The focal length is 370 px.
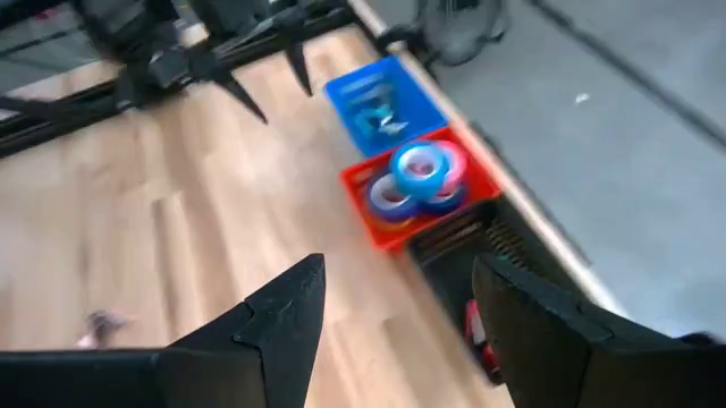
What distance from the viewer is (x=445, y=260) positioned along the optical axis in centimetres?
41.5

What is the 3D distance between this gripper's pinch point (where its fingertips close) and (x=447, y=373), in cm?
29.9

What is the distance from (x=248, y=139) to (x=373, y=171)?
0.752 feet

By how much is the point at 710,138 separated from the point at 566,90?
573mm

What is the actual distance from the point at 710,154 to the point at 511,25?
1.099 m

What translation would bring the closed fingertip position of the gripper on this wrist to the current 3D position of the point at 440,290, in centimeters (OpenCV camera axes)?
(6.4, 7.4, 27.9)

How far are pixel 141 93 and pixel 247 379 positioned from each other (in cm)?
70.6

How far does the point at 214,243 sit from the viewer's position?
0.470 metres

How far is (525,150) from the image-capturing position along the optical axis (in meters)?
1.523

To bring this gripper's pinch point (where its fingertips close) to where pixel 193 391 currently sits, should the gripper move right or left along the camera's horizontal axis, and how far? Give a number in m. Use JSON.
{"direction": "left", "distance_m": 0.030}

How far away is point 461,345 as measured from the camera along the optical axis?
372 millimetres

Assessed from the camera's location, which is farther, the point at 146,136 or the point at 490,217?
the point at 146,136

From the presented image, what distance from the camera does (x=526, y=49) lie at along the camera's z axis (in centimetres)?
183.6

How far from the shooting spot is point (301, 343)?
0.258ft

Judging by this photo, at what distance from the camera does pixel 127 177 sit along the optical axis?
1.799 feet

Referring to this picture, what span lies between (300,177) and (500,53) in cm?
169.7

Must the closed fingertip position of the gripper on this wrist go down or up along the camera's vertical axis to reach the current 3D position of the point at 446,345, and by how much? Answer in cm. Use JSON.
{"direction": "down", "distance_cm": 12.6}

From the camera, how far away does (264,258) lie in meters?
0.451

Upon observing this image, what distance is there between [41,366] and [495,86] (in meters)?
1.894

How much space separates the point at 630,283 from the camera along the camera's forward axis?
1199 mm

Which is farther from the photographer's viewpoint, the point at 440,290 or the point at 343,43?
the point at 343,43

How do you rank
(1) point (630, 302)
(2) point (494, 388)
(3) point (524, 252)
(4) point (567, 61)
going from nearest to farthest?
1. (2) point (494, 388)
2. (3) point (524, 252)
3. (1) point (630, 302)
4. (4) point (567, 61)

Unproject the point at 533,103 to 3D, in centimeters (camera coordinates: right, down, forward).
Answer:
(74.0, -45.4, 164.6)

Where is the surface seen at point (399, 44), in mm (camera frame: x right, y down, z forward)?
(49, -265, 605)

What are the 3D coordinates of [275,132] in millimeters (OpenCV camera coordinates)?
(-146, -111, 561)

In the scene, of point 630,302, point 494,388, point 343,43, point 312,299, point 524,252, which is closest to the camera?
point 312,299
